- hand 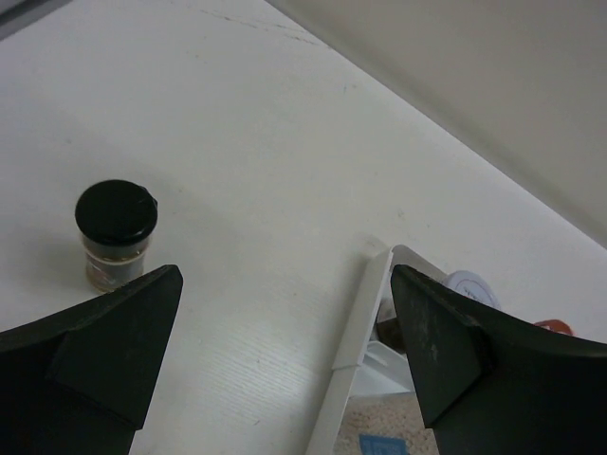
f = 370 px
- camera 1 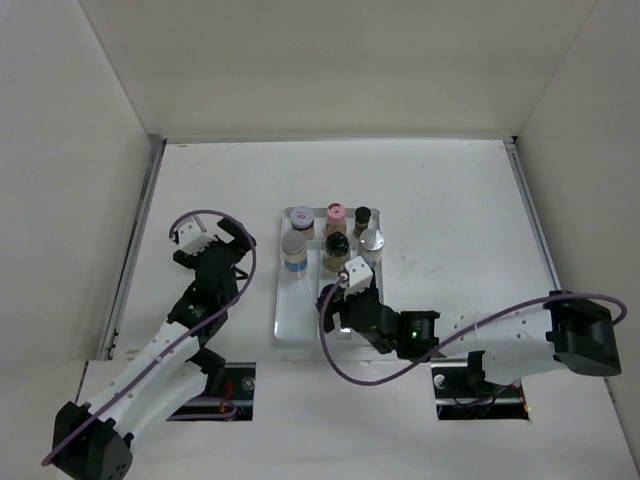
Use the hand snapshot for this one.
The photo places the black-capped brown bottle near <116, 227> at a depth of 19.4 centimetres.
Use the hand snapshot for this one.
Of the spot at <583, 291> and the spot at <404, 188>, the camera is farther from the spot at <583, 291>.
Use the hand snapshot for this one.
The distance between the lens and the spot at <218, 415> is 27.2 centimetres.
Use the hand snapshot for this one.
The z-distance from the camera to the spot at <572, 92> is 50.1 centimetres.
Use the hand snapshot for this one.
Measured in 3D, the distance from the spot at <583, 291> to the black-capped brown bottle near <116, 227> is 64.1 centimetres.
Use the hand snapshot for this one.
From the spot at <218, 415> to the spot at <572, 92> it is 59.2 centimetres.
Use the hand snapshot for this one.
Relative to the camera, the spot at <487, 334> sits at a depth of 7.7 centimetres.
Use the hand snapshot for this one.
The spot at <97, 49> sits 36.2 centimetres from the camera.
